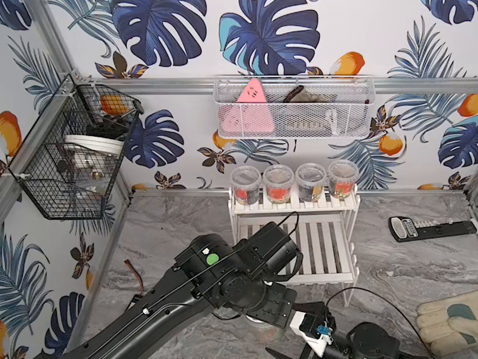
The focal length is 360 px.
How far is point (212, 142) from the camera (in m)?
1.129
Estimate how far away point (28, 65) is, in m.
0.804
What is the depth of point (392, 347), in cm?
55.6
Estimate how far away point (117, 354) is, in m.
0.407
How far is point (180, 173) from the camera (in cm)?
123.6
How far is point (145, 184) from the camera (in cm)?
126.0
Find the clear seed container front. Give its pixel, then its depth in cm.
(278, 179), 79.4 cm
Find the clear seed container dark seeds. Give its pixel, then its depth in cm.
(311, 176), 80.9 cm
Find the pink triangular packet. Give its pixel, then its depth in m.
(243, 118), 0.893 m
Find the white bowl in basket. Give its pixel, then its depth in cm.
(102, 145), 81.4 cm
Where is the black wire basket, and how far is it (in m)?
(65, 169), 0.945 m
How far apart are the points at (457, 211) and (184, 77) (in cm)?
92.7
